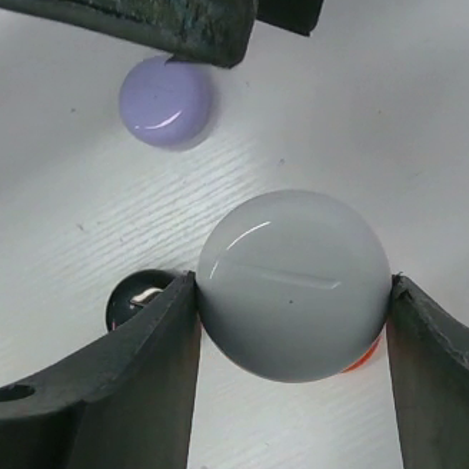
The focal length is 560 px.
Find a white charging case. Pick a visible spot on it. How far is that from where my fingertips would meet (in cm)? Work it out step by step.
Where the fingertips would meet: at (296, 286), depth ≈ 14.9 cm
White charging case: at (295, 286), depth ≈ 13.0 cm
Ahead = object depth − fingertip depth = 13.0 − 14.9 = -1.9 cm
Right of the fingertips ≈ 0.0 cm
Down from the fingertips ≈ -0.2 cm
Straight-line distance = √(ahead² + right² + down²) = √((-1.9)² + 0.0² + (-0.2)²) = 1.9 cm
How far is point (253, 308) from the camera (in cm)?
13.2
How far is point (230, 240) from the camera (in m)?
0.132
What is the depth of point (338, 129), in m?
0.299
